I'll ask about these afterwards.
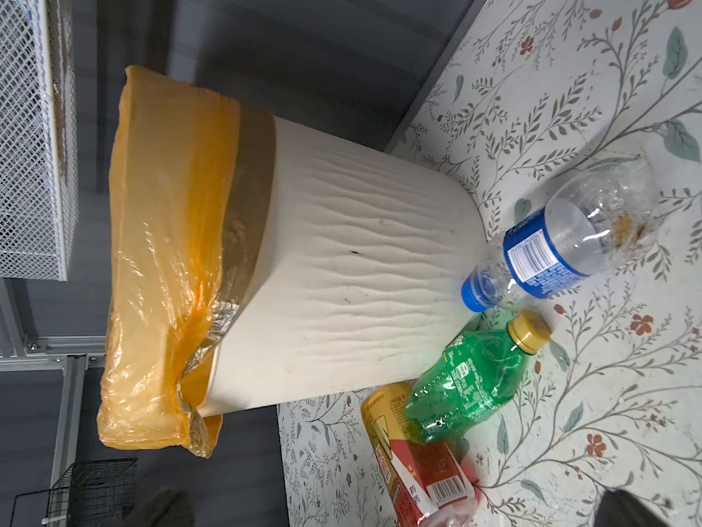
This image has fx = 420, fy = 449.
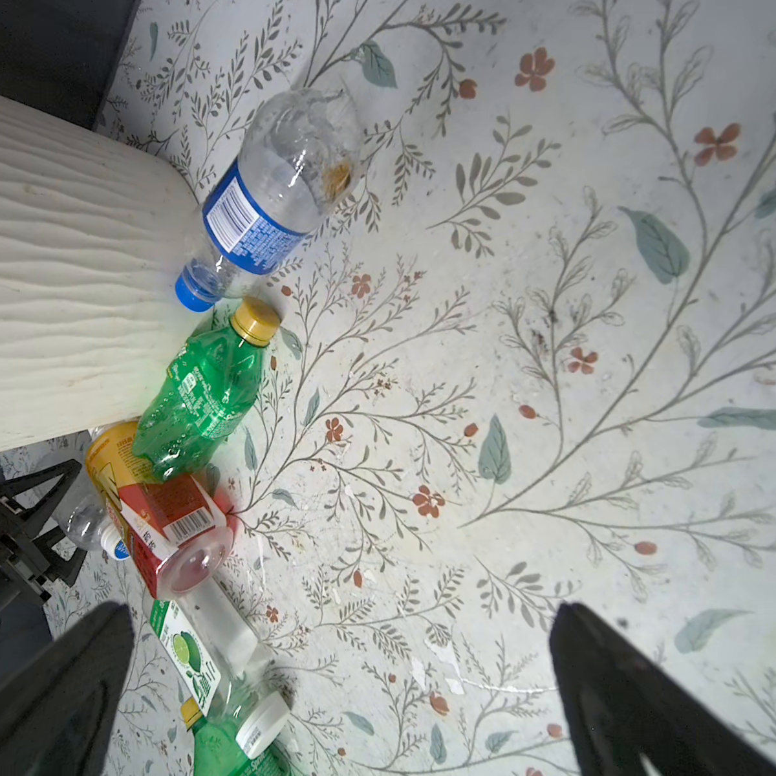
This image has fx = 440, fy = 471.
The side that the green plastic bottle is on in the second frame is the left.
